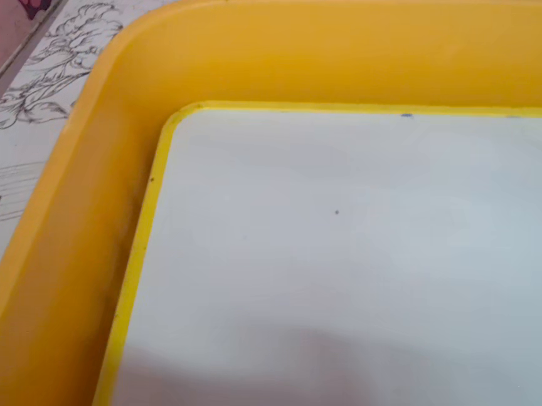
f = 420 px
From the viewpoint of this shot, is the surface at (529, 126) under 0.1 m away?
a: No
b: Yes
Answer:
a: No
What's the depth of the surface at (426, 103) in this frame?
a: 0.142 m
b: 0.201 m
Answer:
b: 0.201 m
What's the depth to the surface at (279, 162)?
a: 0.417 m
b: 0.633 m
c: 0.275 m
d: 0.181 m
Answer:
d: 0.181 m
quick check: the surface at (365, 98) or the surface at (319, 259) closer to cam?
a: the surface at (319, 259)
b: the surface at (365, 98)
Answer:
a: the surface at (319, 259)
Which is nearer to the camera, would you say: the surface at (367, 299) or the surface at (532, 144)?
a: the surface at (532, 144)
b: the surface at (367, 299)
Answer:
b: the surface at (367, 299)
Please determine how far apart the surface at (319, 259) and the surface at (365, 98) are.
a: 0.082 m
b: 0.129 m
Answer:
a: 0.082 m
